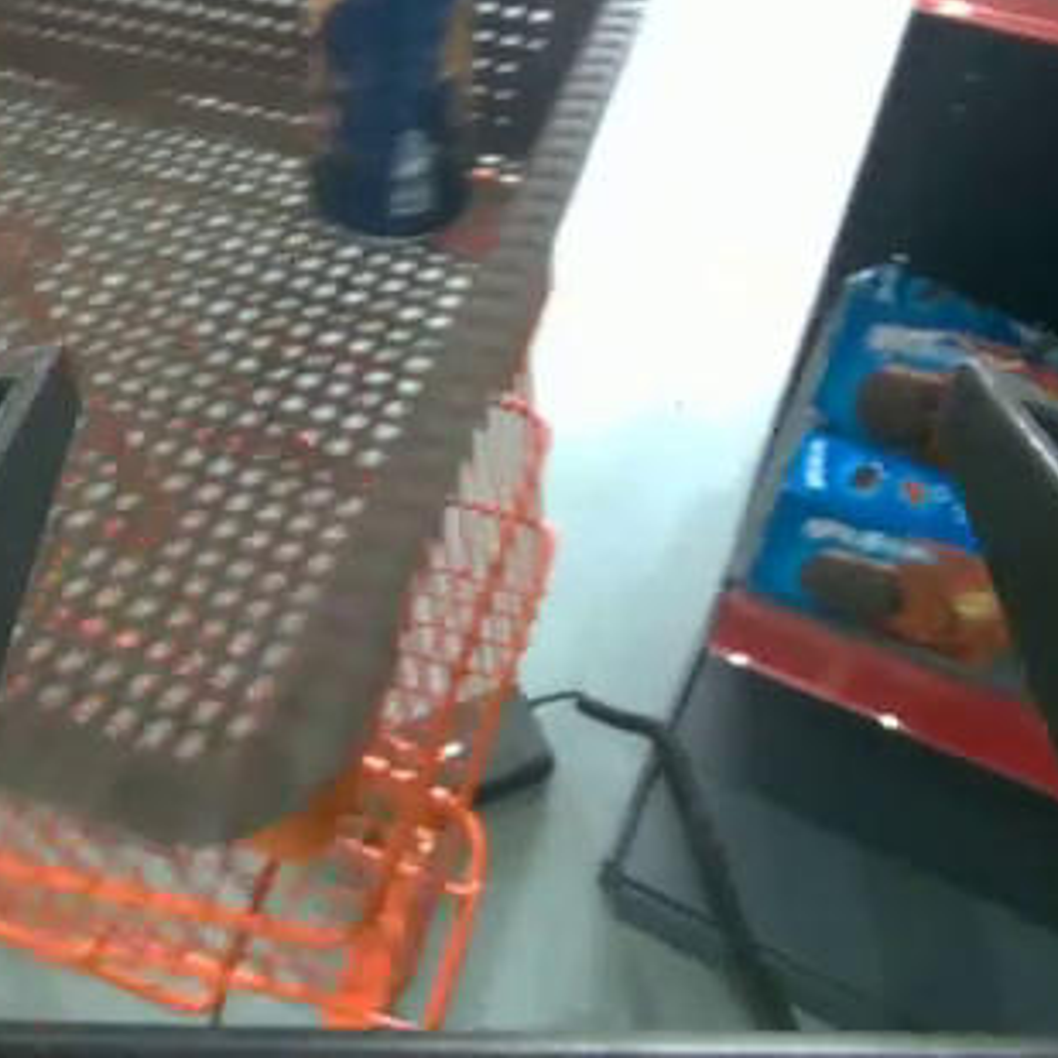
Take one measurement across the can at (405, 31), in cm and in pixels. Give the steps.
Physical size ≈ 5.0 cm
Endpoints: (312, 31), (470, 32)
Size in pixels = √((470 - 312)² + (32 - 31)²) = 158 px
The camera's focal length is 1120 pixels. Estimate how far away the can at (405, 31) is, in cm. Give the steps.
Depth = focal length · physical size / size in pixels = 1120 · 5.0 / 158 = 35.4 cm
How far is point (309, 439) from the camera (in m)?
0.365
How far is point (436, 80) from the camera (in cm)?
36.5
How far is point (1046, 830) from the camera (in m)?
0.909
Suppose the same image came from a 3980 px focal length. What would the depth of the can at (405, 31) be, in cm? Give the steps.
Depth = focal length · physical size / size in pixels = 3980 · 5.0 / 158 = 125.9 cm
